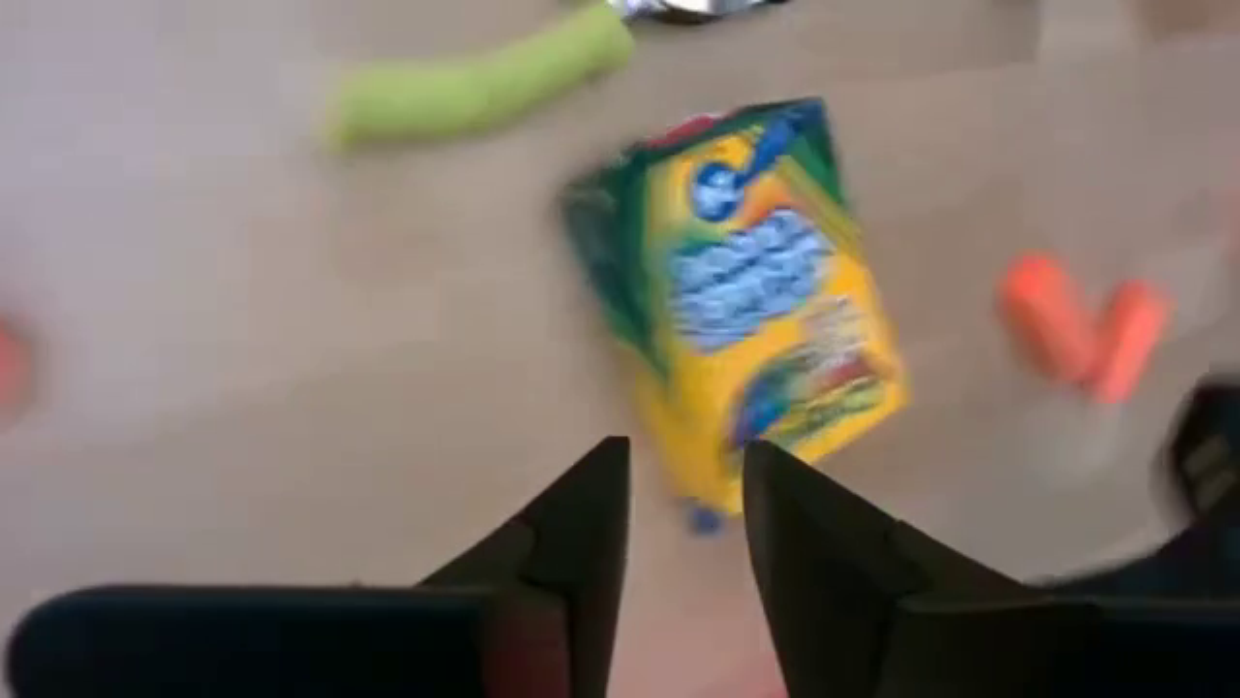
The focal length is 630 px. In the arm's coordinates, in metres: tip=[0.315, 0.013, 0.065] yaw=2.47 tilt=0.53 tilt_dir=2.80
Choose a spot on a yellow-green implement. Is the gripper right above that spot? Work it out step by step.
Yellow-green implement: at (475, 88)
Going straight down, the gripper lands at: (538, 385)
Gap right in the image ≈ -0.016 m
Gap up in the image ≈ 0.074 m
Image right, in the arm's axes = (cos(yaw), sin(yaw)) = (cos(2.47), sin(2.47)) = (-0.783, 0.622)
Image up, in the arm's axes = (-sin(yaw), cos(yaw)) = (-0.622, -0.783)
Move = gap right × image right + gap up × image up = -0.016 × (-0.783, 0.622) + 0.074 × (-0.622, -0.783) = (-0.034, -0.068) m
Goal = tip + move = (0.315, 0.013) + (-0.034, -0.068) = (0.281, -0.055) m
Length of the move = √((-0.034)² + (-0.068)²) = 0.076 m
Lined up (within 0.02 m)? 0.076 ≥ 0.02, so no
